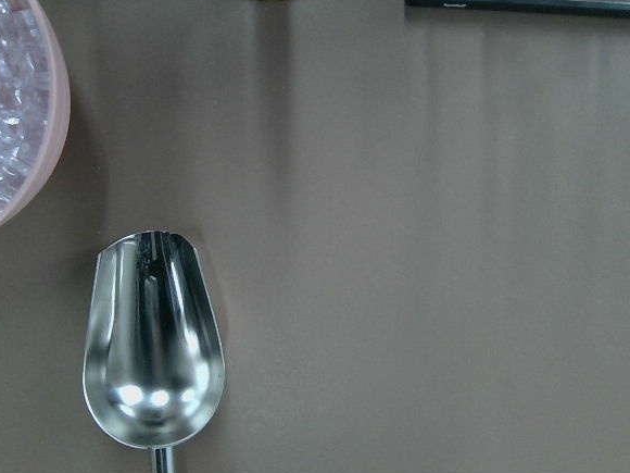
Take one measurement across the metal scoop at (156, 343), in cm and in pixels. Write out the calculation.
Real size ≈ 14.8 cm
Edges: (146, 448), (167, 233)
Size in the image = √((167 − 146)² + (448 − 233)²) = 216 px
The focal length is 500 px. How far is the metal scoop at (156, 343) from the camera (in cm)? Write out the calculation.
Depth = focal length × real size / size in the image = 500 × 14.8 / 216 = 34.3 cm
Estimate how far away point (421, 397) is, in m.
0.39
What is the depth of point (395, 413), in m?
0.39
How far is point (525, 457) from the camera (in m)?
0.40
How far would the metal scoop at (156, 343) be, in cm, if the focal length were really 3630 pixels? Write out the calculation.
Depth = focal length × real size / size in the image = 3630 × 14.8 / 216 = 248.7 cm
